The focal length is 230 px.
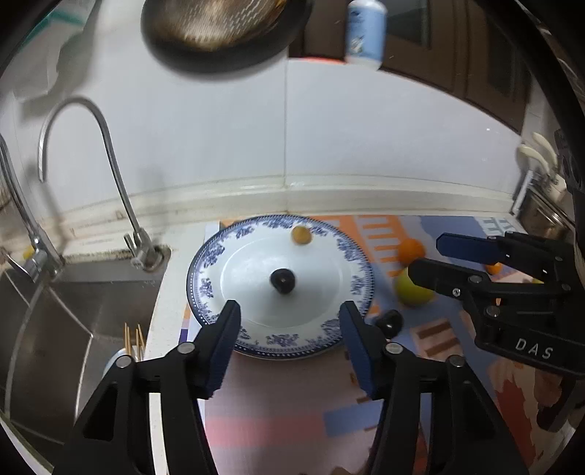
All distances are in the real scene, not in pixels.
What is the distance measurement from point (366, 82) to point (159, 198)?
370 mm

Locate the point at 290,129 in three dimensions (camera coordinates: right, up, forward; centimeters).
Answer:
(0.0, 17.1, 29.1)

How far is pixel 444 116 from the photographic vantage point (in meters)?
0.28

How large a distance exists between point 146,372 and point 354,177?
14.75 inches

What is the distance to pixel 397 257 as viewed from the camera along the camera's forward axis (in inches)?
11.47

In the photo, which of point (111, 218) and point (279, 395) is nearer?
point (279, 395)

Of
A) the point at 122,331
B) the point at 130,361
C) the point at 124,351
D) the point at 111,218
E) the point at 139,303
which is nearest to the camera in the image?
the point at 130,361

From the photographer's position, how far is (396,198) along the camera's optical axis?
14.76 inches

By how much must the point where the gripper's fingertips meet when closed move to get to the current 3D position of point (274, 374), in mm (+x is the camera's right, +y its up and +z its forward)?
(-14, -77, 47)

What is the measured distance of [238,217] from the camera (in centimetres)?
35.7

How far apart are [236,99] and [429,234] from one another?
369 millimetres

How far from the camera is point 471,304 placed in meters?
0.08

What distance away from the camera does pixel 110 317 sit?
221 millimetres

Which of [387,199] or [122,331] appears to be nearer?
[122,331]

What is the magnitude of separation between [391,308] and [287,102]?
29.4 cm

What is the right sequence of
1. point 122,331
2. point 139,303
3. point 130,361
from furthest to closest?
point 139,303 → point 122,331 → point 130,361

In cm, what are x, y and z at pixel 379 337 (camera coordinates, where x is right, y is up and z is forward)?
(3.8, -3.7, 8.4)

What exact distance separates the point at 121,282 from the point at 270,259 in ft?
0.76

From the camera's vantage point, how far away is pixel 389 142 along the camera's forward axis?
317mm

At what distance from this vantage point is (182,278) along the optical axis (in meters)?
0.26

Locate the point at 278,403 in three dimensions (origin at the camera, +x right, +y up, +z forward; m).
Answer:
(-0.010, -0.131, 0.156)

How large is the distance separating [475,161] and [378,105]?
28.9 cm

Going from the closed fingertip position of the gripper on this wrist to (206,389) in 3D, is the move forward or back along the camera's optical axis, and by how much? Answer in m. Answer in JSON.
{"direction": "back", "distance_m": 0.068}

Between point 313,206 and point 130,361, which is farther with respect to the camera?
point 313,206

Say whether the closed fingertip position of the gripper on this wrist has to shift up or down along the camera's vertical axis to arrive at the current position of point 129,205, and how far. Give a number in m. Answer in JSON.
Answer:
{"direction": "up", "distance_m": 0.090}

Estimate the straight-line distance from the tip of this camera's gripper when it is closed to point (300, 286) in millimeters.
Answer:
121

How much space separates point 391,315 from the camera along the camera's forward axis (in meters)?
0.20
